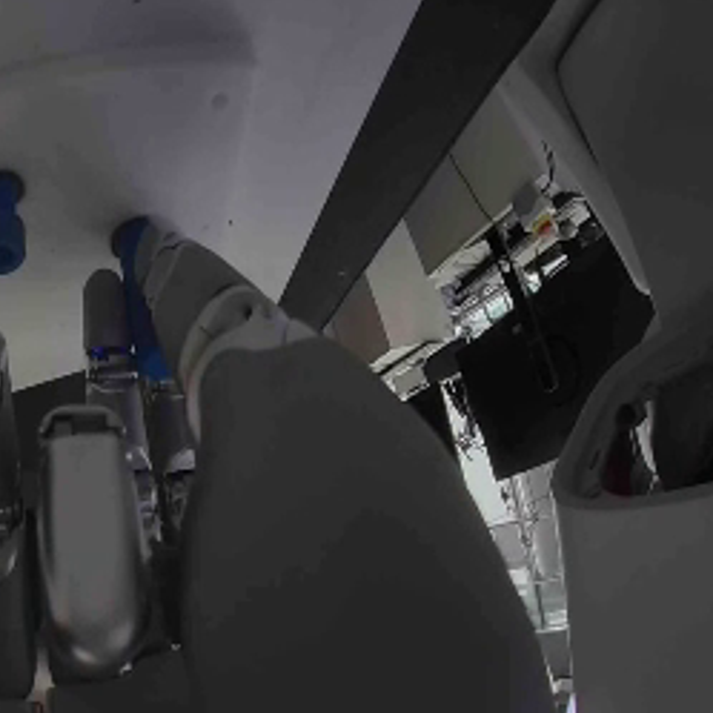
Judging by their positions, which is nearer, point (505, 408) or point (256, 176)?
point (256, 176)

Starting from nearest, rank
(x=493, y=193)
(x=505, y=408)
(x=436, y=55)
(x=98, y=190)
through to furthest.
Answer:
(x=98, y=190)
(x=436, y=55)
(x=493, y=193)
(x=505, y=408)

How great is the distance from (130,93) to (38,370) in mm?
146

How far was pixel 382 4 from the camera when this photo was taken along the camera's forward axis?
0.098m

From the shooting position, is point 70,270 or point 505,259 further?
point 505,259

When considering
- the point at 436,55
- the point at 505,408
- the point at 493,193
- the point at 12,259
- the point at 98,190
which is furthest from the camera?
the point at 505,408

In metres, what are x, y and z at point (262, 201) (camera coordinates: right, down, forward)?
(-0.036, -0.050, 0.148)

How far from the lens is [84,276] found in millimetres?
117

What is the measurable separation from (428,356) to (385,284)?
565 mm

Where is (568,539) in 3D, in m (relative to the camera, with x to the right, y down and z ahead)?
(0.103, 0.064, 0.165)

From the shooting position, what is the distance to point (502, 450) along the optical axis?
1.135 metres

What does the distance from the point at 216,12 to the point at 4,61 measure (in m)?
0.050

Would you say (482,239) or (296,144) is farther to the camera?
(482,239)

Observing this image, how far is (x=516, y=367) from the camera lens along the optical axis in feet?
3.612

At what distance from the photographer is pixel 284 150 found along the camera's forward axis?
5.13 inches

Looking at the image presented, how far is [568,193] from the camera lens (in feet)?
3.196

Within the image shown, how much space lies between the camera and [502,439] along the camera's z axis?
3.723 feet

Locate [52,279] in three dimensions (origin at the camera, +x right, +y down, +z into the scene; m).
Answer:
(-0.106, -0.026, 0.108)

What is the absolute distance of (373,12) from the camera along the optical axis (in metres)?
0.100

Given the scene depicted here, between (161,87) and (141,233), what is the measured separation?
0.041m

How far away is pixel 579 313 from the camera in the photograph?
0.966m

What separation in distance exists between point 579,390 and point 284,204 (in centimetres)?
102.3

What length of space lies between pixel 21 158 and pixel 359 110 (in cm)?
10.9
